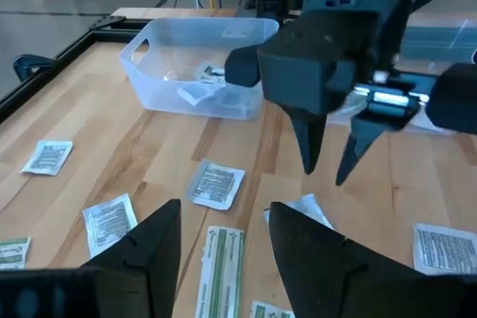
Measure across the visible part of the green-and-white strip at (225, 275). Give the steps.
Actual size ≈ 3.3 cm
Edge pixels: (202, 272), (240, 277)
Size in pixels = √((240 - 202)² + (277 - 272)²) = 38 px
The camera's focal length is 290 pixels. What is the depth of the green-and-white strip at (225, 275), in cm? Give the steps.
Depth = focal length · actual size / size in pixels = 290 · 3.3 / 38 = 25.2 cm
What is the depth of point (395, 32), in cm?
17.4
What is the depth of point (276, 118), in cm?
38.3
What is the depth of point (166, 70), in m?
0.489
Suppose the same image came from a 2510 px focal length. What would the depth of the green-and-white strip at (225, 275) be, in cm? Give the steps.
Depth = focal length · actual size / size in pixels = 2510 · 3.3 / 38 = 218.0 cm
